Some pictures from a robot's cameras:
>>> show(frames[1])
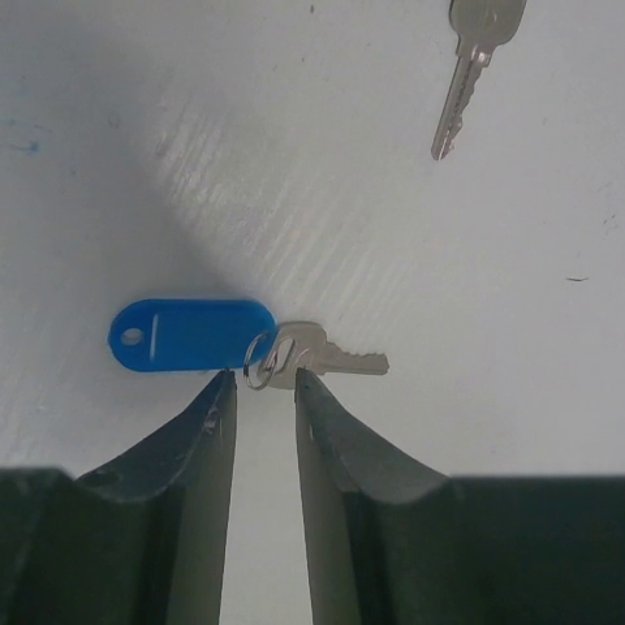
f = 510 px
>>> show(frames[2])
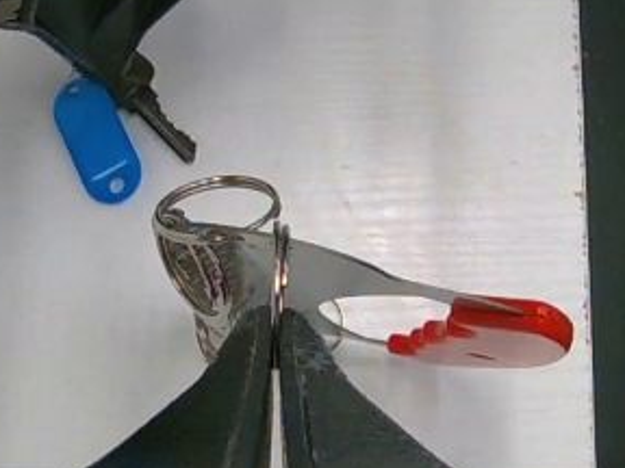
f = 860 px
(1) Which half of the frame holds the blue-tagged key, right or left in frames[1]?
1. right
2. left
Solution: 2
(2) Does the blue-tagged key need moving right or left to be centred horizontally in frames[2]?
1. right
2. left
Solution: 1
